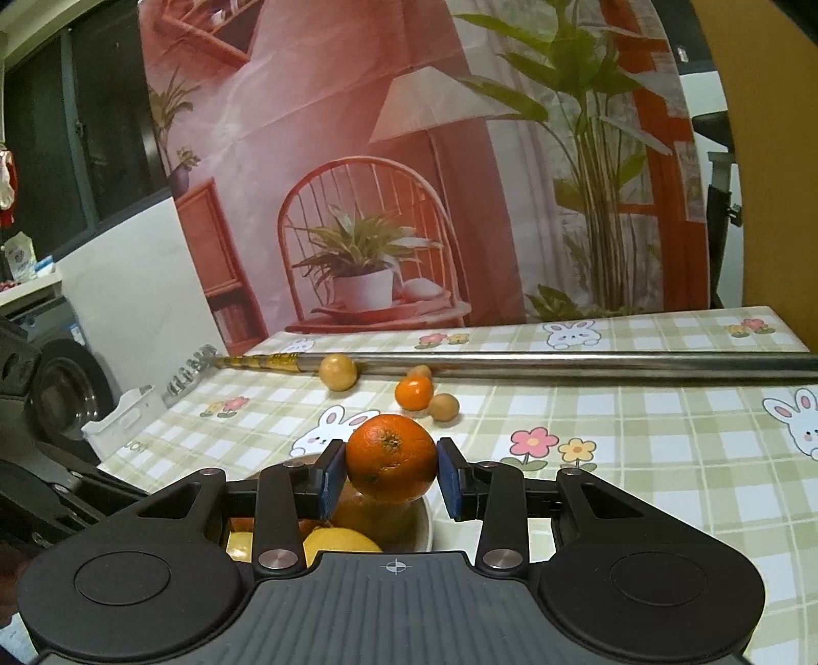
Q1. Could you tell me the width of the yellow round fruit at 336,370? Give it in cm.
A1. 4.9 cm.

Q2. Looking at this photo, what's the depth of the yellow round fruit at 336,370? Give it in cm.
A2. 46.9 cm.

